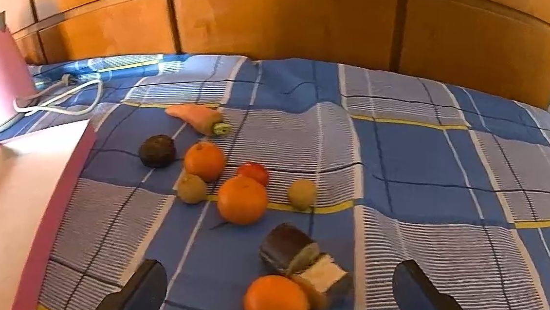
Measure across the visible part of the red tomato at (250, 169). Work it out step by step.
True size ≈ 2.8 cm
Opposite edges: (240, 165), (268, 178)
Size in the image = √((268 − 240)² + (178 − 165)²) = 31 px
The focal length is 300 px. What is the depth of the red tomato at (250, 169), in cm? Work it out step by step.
Depth = focal length × true size / size in the image = 300 × 2.8 / 31 = 27.1 cm
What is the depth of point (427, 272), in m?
0.199
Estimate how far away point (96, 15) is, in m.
0.450
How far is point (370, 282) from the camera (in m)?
0.188
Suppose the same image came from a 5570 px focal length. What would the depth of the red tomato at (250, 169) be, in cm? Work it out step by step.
Depth = focal length × true size / size in the image = 5570 × 2.8 / 31 = 503.1 cm
